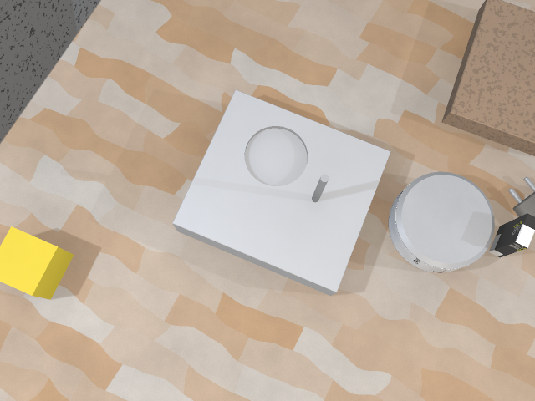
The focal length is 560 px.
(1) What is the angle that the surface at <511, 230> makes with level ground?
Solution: approximately 90 degrees
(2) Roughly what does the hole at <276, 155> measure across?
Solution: approximately 5 centimeters
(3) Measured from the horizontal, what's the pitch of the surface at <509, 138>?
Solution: approximately 89 degrees
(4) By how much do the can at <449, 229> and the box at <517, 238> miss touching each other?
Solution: approximately 1 centimeter
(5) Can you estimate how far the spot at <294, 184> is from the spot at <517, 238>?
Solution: approximately 19 centimeters
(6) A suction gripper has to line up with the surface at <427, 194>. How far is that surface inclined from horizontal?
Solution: approximately 0 degrees
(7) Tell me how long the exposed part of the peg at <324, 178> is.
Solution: approximately 6 centimeters
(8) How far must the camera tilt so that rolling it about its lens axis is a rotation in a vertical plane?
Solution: approximately 76 degrees
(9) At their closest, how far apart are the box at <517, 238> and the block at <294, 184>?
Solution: approximately 12 centimeters
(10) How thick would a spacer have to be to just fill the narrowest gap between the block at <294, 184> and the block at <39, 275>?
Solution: approximately 9 centimeters
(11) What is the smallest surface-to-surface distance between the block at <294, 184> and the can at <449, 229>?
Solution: approximately 2 centimeters
